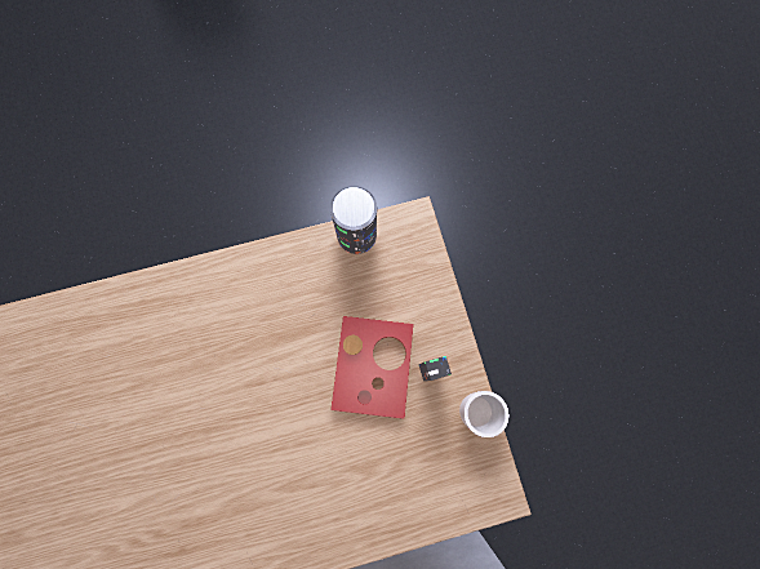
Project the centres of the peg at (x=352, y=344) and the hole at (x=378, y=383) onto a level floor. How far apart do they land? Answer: Roughly 3 inches.
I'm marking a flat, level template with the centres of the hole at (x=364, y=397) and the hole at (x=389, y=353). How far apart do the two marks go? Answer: Roughly 3 inches.
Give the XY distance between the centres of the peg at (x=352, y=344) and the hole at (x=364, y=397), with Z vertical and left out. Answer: Roughly 3 inches.
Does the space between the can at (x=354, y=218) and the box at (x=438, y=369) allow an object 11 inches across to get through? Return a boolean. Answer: False
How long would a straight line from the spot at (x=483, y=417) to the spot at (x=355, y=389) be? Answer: Roughly 8 inches.
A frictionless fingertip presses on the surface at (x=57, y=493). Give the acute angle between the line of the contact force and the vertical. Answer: Roughly 0°.
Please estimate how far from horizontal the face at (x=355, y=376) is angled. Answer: Roughly 0°.
